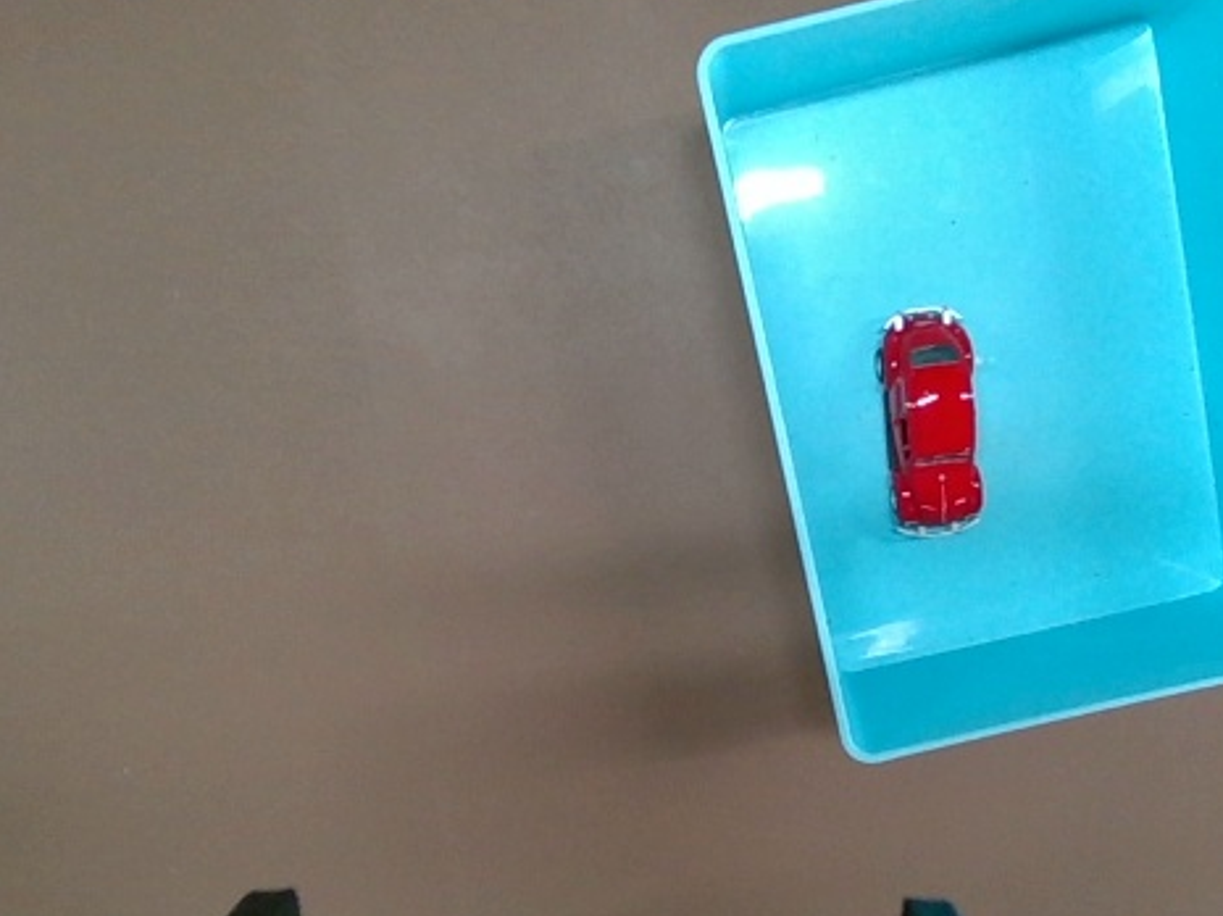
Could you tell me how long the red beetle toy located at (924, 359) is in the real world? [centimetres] approx. 11.4 centimetres
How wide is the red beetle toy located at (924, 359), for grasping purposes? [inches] approx. 1.7 inches
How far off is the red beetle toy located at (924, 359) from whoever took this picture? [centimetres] approx. 50.2 centimetres
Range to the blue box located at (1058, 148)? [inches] approx. 20.1 inches
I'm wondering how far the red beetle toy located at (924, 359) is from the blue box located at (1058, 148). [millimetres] approx. 129 millimetres
